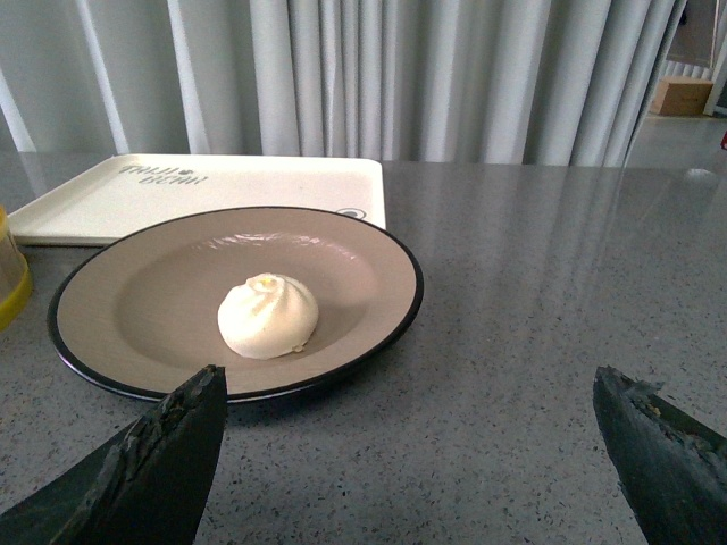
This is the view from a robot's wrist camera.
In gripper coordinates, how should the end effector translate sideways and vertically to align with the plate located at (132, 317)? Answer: 15.3 cm left and 9.2 cm down.
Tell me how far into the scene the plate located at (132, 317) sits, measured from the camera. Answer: ~28.1 cm.
